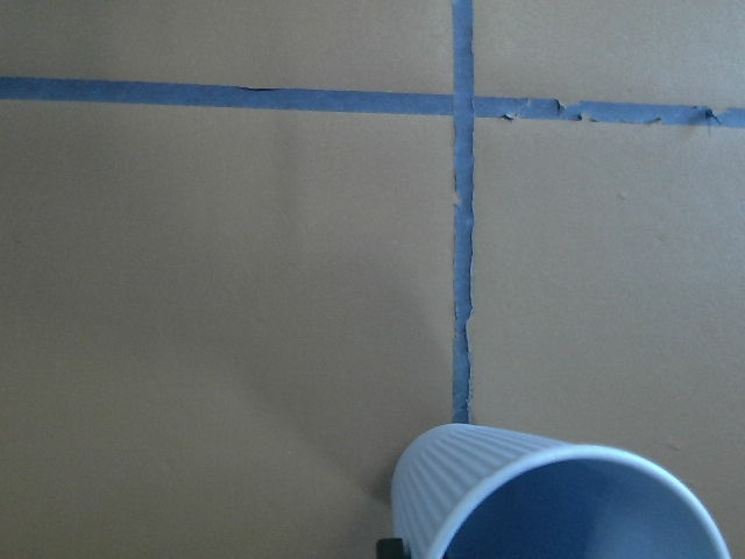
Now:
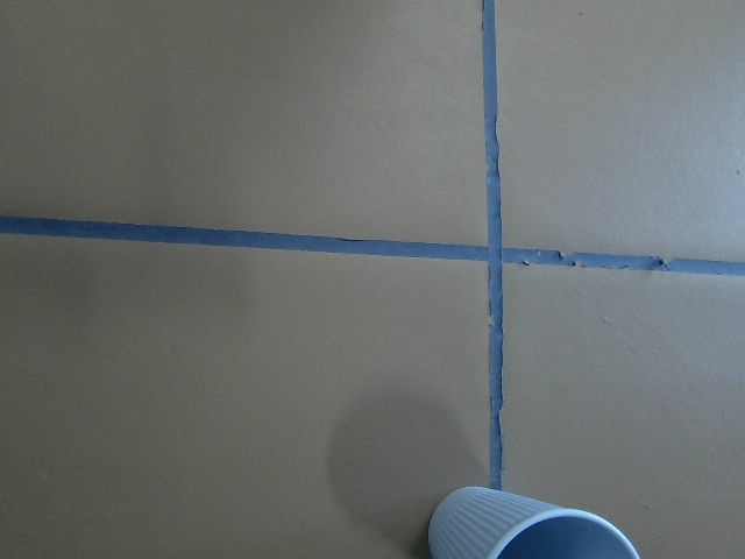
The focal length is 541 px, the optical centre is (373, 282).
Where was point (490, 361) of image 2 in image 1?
[455, 254]
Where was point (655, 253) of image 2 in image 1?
[701, 101]
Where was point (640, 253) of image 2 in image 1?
[679, 101]
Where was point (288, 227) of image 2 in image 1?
[165, 73]
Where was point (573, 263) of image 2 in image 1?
[578, 117]
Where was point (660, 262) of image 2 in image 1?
[708, 114]
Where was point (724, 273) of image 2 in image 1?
out of view
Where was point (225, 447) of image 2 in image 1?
[89, 369]
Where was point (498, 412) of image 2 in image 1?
[465, 322]
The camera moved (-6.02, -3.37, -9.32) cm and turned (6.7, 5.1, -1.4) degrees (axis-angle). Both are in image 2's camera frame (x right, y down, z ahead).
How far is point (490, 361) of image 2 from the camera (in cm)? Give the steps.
Match in image 1: (455, 254)
Lens distortion: small
With the camera's turn undone = (455, 254) rotated by (-6.7, -5.1, 1.4) degrees = (406, 319)
Shift in x = 406 - 490 = -84 px
Pixels from centre = 406 - 373 = 33 px
Depth = (focal length * move right - pixels from centre * move ahead) / shift = (541 * (-6.02) - 33 * (-9.32)) / (-84) = (-3256.82 - (-307.56)) / (-84) = -2949.26 / (-84) = 35.1 cm
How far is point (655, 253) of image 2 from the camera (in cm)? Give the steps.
Match in image 1: (701, 101)
Lens distortion: small
With the camera's turn undone = (701, 101) rotated by (-6.7, -5.1, 1.4) degrees = (633, 183)
Shift in y = 183 - 253 = -70 px
Pixels from centre = 183 - 282 = -99 px
Depth = (focal length * move down - pixels from centre * move ahead) / shift = (541 * (-3.37) - (-99) * (-9.32)) / (-70) = (-1823.17 - 922.68) / (-70) = -2745.85 / (-70) = 39.2 cm
